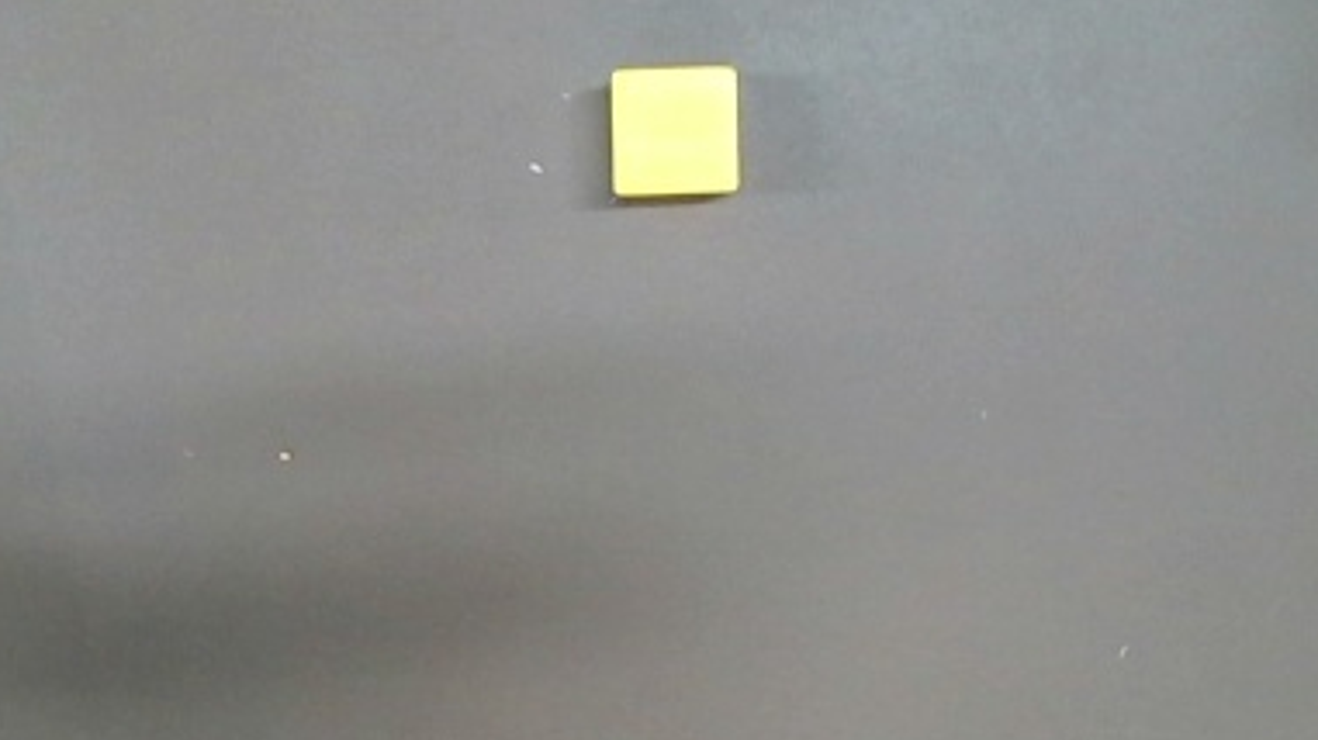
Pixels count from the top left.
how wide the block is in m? About 0.054 m
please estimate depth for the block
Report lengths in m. About 0.538 m
